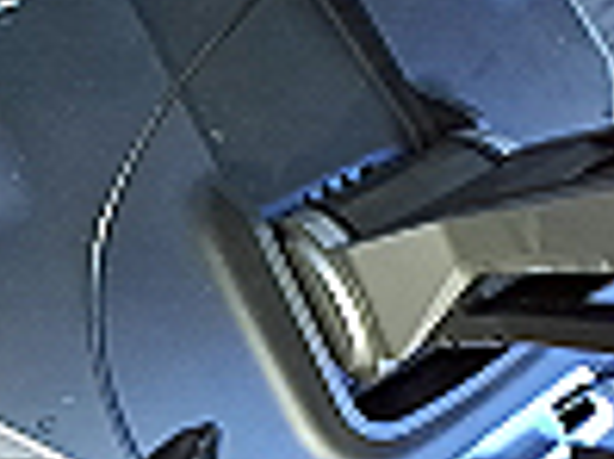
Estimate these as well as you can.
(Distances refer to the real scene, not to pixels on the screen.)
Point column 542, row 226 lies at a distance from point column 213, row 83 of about 34 centimeters.
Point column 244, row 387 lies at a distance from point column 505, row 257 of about 22 centimeters.
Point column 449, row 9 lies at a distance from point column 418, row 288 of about 35 centimeters.
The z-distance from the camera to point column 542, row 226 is 22 centimeters.
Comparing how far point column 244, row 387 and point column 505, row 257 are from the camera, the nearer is point column 505, row 257.
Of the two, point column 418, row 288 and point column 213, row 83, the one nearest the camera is point column 418, row 288.
